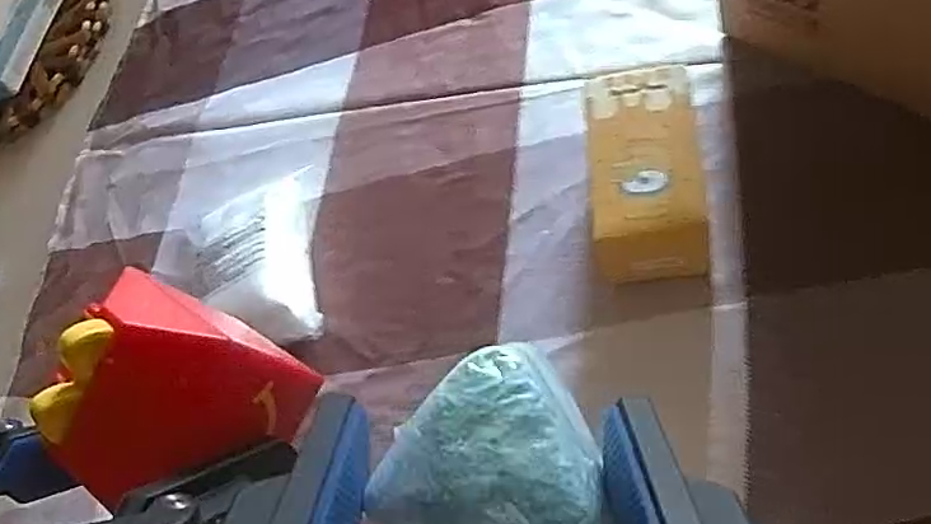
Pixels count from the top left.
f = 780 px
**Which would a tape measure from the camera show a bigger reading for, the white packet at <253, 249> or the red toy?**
the white packet

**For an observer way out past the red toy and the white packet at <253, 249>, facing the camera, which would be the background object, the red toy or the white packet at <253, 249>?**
the red toy

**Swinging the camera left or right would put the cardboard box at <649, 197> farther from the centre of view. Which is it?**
left

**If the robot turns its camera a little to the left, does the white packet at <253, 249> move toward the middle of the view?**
yes

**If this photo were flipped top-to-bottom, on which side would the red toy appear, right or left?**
left

